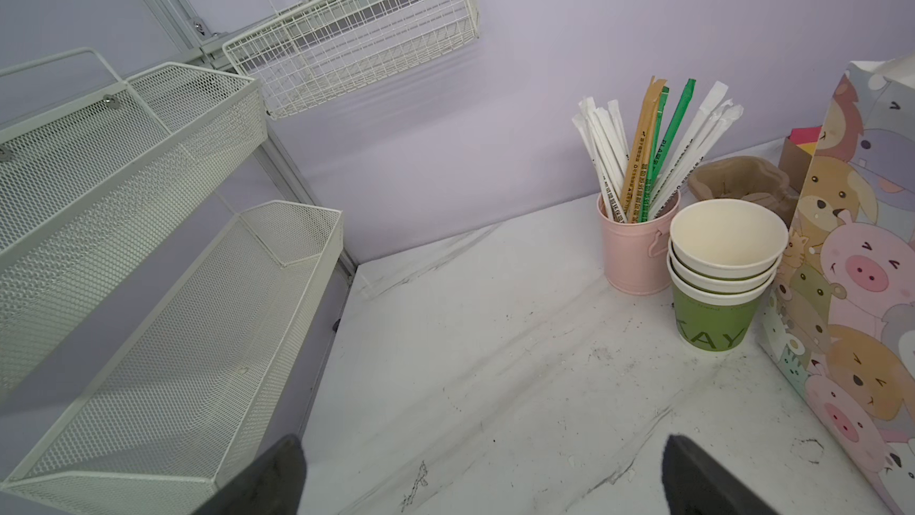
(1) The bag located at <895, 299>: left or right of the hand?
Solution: right
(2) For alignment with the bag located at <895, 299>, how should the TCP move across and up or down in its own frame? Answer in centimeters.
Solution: 25.4 cm to the right and 3.4 cm down
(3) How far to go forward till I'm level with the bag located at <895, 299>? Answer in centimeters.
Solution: 12.0 cm
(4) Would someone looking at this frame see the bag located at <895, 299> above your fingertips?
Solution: yes
